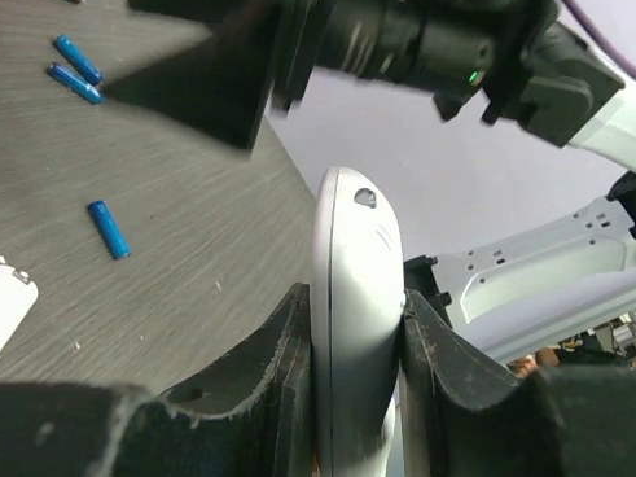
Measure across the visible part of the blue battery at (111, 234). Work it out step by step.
True size ~ 4.3 cm
Edges: (94, 203), (124, 257)
Size in pixels = sqrt((124 - 94)**2 + (257 - 203)**2) = 62 px
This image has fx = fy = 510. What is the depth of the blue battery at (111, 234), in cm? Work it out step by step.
Depth = focal length * true size / size in pixels = 510 * 4.3 / 62 = 35.4 cm
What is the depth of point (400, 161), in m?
0.780
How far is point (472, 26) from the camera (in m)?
0.282
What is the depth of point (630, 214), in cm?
47.2
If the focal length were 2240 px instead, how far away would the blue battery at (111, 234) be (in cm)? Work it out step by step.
Depth = focal length * true size / size in pixels = 2240 * 4.3 / 62 = 155.4 cm
